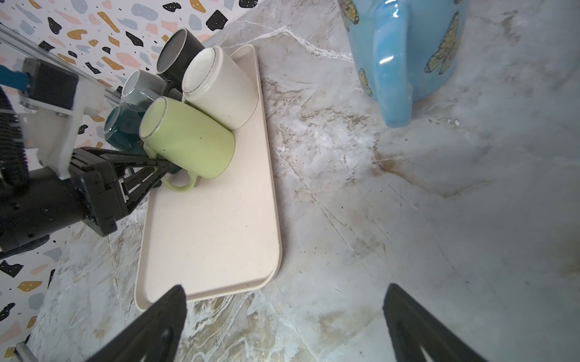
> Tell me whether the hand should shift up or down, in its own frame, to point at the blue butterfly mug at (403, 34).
Up
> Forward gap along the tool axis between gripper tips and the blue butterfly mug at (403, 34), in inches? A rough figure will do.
Approximately 3 in
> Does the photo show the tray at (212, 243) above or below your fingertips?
Above
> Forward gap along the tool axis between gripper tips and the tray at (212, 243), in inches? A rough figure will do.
Approximately 6 in
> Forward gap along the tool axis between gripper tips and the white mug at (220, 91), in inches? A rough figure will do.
Approximately 9 in
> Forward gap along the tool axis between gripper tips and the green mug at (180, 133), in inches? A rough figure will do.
Approximately 8 in
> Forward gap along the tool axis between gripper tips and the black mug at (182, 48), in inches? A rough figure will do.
Approximately 11 in
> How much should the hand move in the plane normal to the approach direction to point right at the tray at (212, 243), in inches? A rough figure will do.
Left: 4 in, down: 4 in
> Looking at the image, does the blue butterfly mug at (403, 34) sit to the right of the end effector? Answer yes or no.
Yes
